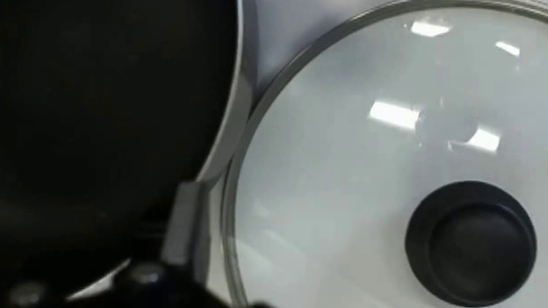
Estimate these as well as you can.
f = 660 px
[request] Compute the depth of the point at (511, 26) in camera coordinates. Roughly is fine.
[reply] ~35 centimeters
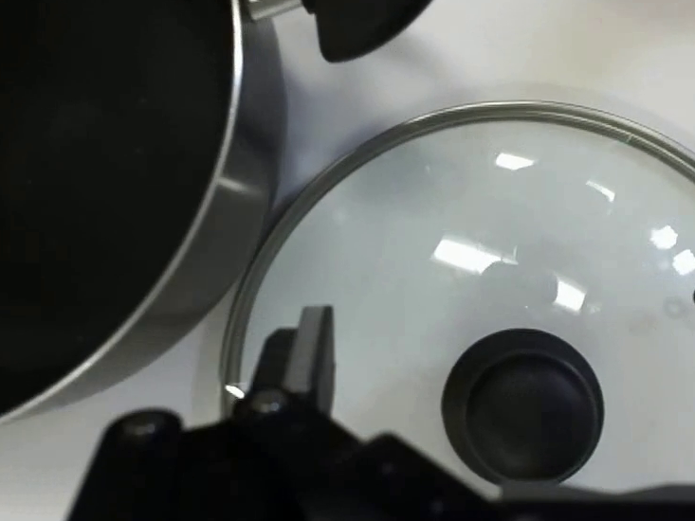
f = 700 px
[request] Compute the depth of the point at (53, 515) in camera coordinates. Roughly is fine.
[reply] ~33 centimeters
